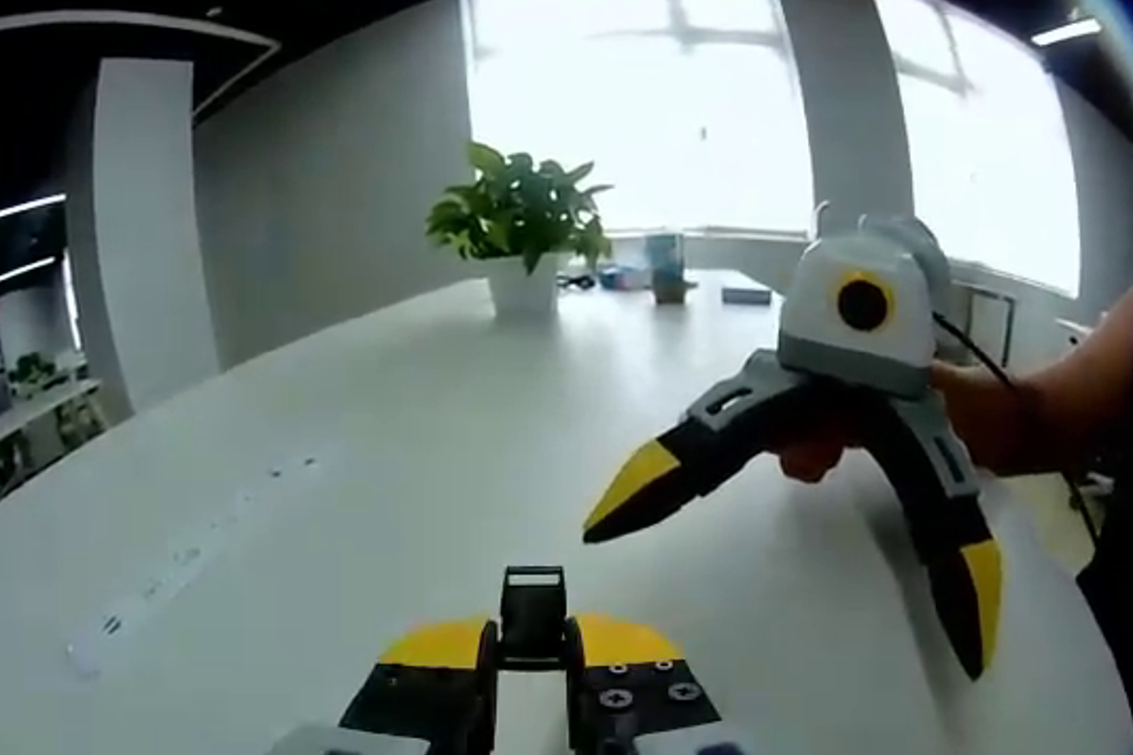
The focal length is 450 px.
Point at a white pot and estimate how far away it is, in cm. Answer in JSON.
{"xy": [520, 295], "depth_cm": 87.5}
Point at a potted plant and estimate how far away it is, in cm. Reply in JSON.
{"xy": [525, 211], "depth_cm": 76.8}
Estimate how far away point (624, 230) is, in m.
2.118
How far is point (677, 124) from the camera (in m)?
1.821
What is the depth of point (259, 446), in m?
0.418
